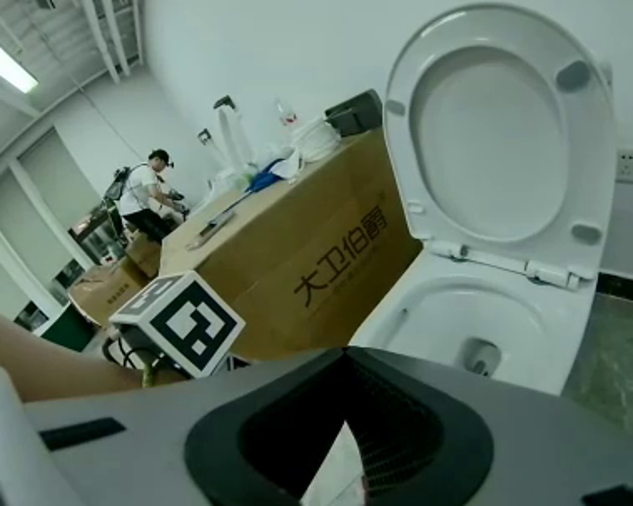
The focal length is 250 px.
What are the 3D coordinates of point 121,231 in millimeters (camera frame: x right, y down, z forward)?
(-2923, -261, 3323)

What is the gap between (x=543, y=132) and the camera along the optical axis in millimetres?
218

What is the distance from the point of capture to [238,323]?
8.27 inches

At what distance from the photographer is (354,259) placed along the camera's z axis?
69.7 centimetres

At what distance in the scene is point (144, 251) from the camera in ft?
9.968

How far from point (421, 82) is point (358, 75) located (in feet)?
1.595

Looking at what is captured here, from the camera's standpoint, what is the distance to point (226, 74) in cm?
129.8

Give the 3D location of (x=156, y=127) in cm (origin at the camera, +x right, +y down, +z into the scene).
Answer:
(-237.4, -174.6, 312.4)

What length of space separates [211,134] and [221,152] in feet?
0.786

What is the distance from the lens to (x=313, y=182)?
582mm

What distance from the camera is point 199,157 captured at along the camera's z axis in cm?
331.3

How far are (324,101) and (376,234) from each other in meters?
0.573

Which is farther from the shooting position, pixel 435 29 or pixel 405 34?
pixel 405 34

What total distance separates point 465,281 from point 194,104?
106.17 inches

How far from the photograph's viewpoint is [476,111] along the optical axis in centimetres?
27.6

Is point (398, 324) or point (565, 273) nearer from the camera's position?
point (565, 273)

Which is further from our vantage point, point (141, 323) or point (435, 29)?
point (435, 29)

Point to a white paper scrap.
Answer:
[333,500]
